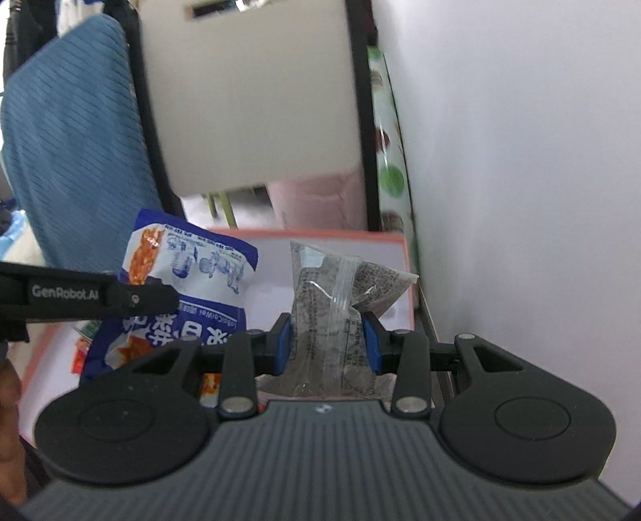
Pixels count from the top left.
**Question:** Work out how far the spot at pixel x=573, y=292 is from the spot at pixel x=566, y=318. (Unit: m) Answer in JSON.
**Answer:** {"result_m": 0.034}

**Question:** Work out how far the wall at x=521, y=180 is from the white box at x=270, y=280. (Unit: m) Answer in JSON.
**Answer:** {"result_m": 0.415}

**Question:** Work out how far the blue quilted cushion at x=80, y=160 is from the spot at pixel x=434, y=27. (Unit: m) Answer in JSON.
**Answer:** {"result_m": 0.718}

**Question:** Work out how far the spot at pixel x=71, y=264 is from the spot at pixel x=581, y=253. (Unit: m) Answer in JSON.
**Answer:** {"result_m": 0.827}

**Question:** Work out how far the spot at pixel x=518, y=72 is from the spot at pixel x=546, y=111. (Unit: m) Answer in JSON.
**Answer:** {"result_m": 0.075}

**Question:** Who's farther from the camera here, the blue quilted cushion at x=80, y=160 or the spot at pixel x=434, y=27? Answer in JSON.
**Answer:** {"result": "spot at pixel x=434, y=27"}

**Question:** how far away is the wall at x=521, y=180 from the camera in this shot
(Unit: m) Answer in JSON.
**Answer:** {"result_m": 0.334}

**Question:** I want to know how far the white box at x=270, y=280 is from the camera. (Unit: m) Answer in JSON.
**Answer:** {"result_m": 0.487}

